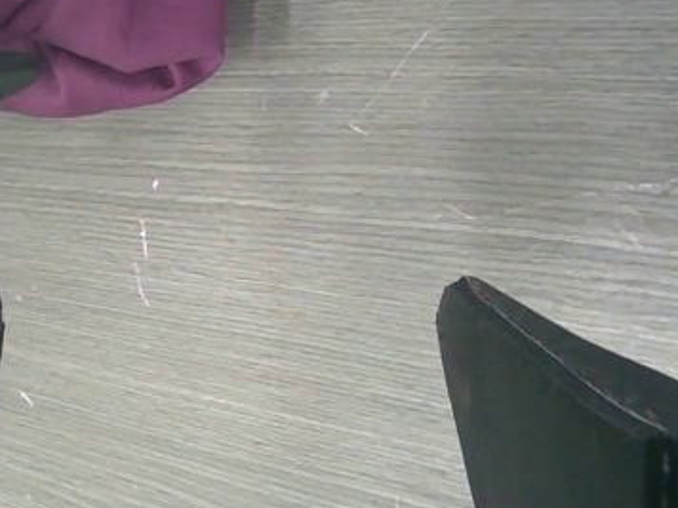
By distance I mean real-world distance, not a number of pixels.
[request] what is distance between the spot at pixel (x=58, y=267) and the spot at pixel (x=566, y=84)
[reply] Around 23.7 centimetres, point to point.
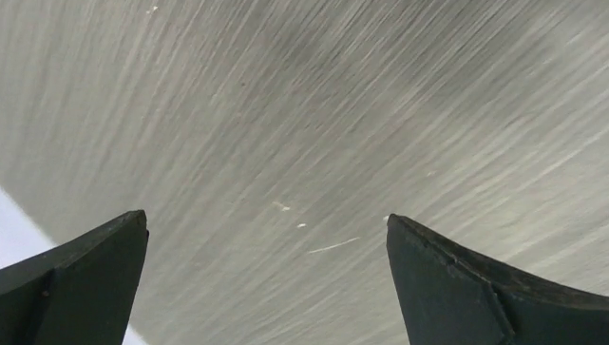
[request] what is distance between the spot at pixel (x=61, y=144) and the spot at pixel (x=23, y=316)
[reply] Around 30.1 centimetres, point to point.
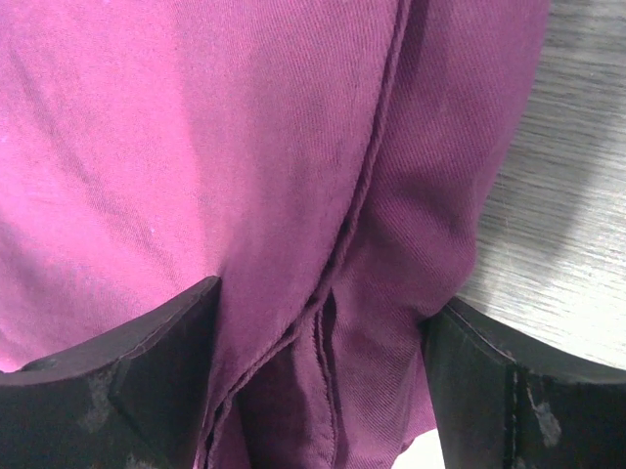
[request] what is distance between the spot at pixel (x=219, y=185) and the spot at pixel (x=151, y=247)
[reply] Around 5.2 centimetres, point to point.
